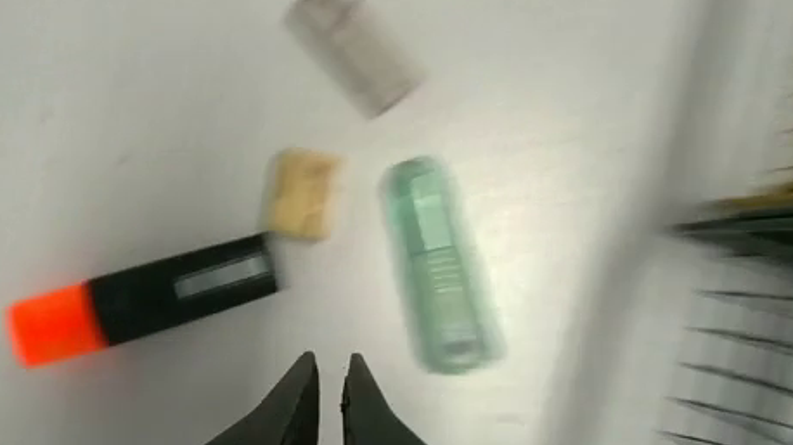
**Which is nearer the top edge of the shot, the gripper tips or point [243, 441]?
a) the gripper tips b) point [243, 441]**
a

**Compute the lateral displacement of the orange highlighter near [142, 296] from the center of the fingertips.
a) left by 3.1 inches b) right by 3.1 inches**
a

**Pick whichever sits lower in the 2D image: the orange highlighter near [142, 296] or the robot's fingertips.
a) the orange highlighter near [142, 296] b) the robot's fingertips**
b

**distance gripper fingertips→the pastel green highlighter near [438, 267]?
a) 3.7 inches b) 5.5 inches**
b

